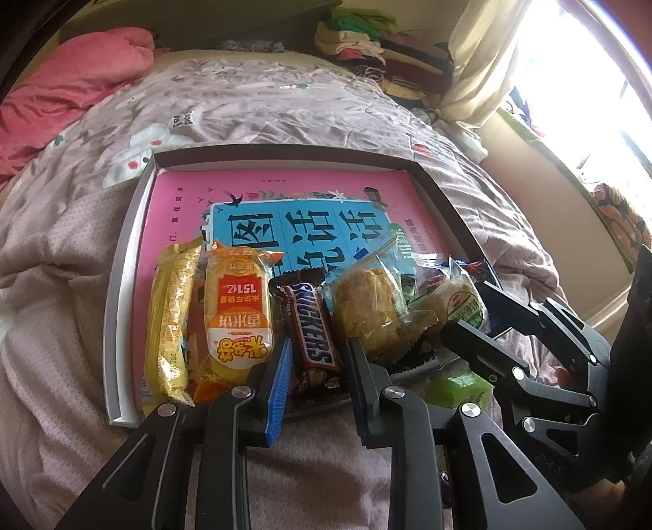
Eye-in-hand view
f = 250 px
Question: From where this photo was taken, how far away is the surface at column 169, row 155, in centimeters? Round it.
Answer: 19 cm

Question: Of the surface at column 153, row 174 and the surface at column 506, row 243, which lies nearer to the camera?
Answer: The surface at column 153, row 174

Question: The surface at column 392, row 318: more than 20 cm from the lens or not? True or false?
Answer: False

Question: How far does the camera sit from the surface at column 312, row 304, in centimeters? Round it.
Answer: 15 cm

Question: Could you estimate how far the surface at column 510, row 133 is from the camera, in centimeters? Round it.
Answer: 112 cm

